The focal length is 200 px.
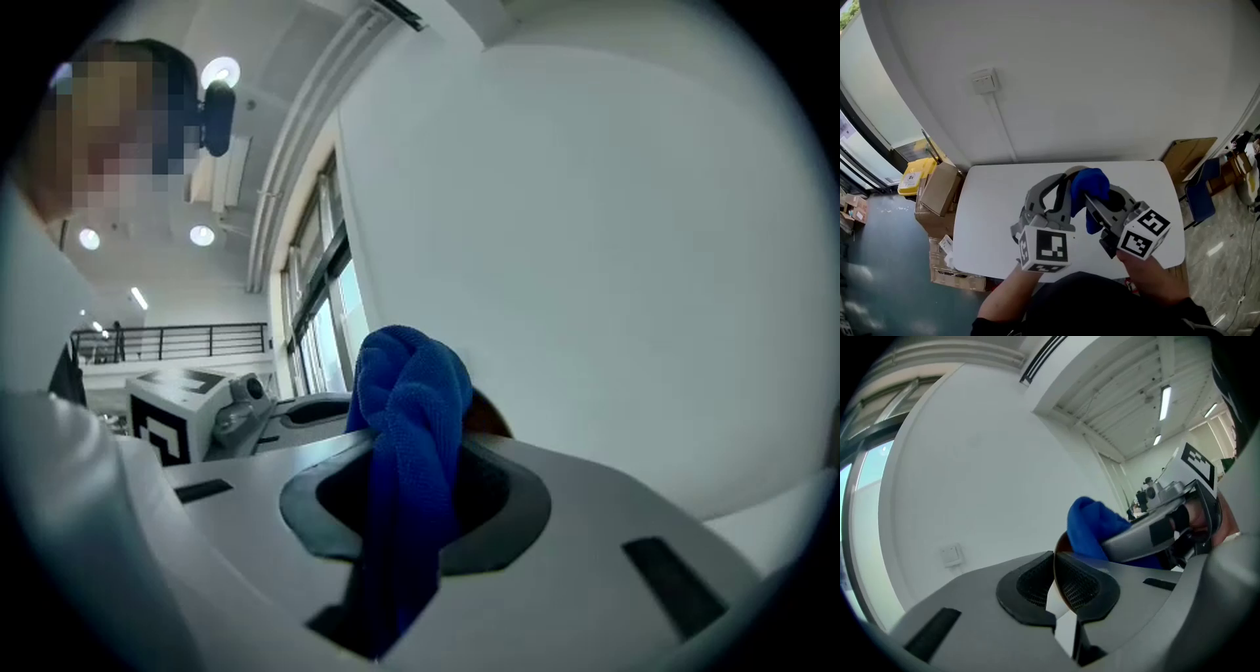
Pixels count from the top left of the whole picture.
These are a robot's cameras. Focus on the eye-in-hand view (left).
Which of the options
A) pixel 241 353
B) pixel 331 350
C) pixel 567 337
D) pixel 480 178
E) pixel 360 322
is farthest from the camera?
pixel 241 353

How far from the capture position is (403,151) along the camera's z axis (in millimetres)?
729

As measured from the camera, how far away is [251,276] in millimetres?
3827

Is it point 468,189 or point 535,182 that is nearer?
point 535,182

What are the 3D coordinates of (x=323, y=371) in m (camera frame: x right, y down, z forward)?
(-1.127, 0.480, 2.142)

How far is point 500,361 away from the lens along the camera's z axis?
49.8 centimetres

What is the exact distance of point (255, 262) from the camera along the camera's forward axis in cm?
354.8

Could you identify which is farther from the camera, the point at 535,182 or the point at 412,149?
the point at 412,149

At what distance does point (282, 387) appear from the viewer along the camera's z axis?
317.1cm

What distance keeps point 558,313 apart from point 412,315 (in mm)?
469

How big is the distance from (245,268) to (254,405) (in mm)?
5867

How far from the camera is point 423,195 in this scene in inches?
26.00

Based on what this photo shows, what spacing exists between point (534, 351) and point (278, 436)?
0.494 meters

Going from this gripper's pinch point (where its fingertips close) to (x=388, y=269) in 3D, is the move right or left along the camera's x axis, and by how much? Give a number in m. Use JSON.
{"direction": "left", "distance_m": 0.123}

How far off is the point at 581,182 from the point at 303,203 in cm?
380.1

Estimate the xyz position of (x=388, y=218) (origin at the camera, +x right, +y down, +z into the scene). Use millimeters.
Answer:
(-138, -489, 792)

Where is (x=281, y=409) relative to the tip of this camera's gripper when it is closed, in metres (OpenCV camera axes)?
(-0.111, 0.013, 0.036)

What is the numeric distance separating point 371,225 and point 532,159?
0.722m

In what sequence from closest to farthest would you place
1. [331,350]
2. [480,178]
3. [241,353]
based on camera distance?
[480,178], [331,350], [241,353]

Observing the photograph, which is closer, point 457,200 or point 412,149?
point 457,200

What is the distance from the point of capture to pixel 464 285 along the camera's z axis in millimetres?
563

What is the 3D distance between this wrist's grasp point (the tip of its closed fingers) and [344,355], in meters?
1.713

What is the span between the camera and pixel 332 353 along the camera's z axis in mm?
1938

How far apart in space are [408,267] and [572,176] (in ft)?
1.892

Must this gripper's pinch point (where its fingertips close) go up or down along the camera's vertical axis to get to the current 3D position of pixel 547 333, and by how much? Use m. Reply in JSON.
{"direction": "up", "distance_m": 0.045}

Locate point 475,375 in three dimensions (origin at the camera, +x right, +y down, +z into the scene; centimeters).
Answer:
(15.7, 12.6, 54.9)

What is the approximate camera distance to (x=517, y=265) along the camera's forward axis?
1.494 feet
